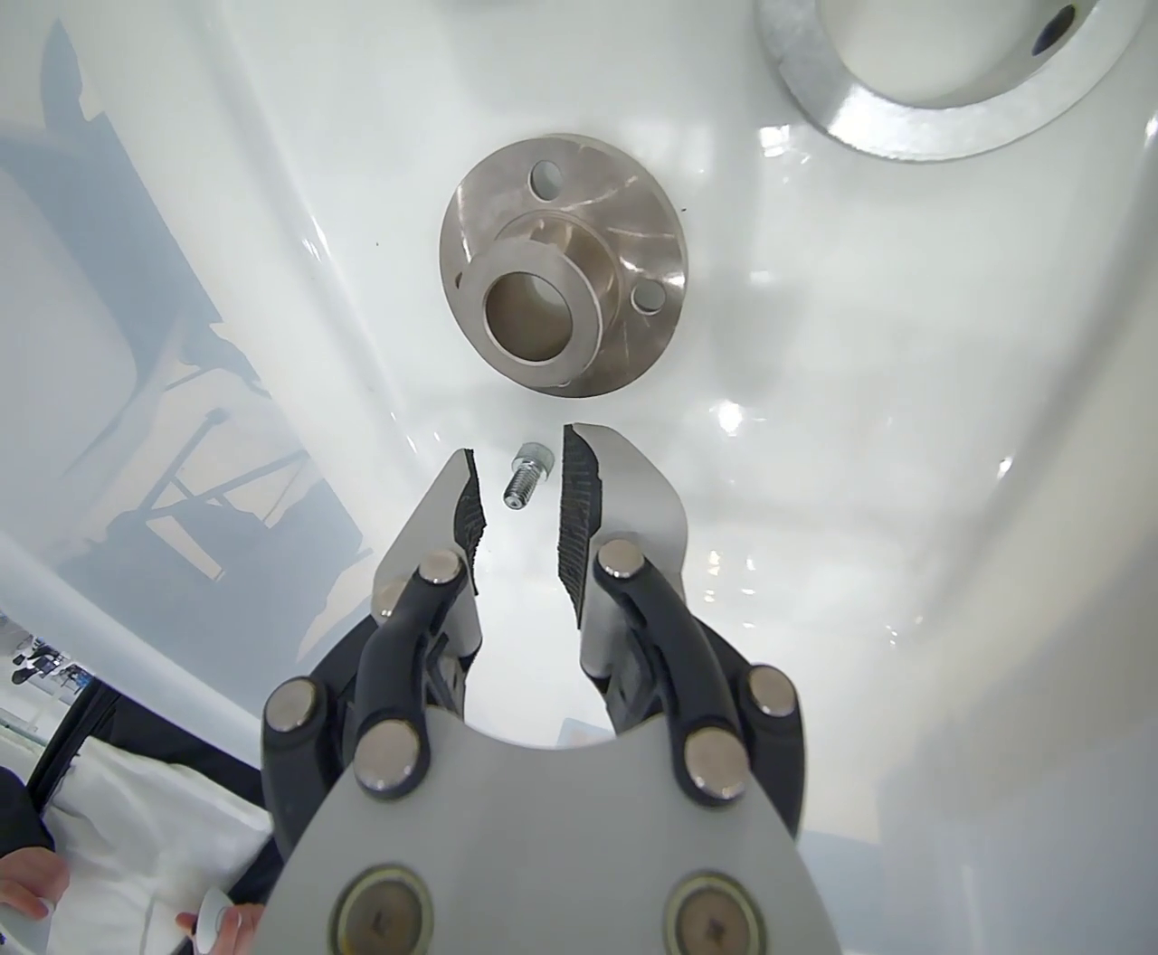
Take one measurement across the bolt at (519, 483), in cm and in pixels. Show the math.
Real span ≈ 2.3 cm
Edges: (505, 504), (544, 446)
Span in the image = √((544 − 505)² + (504 − 446)²) = 70 px
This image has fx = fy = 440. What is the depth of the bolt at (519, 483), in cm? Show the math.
Depth = focal length × real span ÷ span in the image = 440 × 2.3 ÷ 70 = 14.5 cm
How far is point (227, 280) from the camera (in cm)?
13.2
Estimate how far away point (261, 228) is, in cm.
11.4
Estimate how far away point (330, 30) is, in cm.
8.1
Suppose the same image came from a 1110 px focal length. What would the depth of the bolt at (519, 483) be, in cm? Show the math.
Depth = focal length × real span ÷ span in the image = 1110 × 2.3 ÷ 70 = 36.5 cm
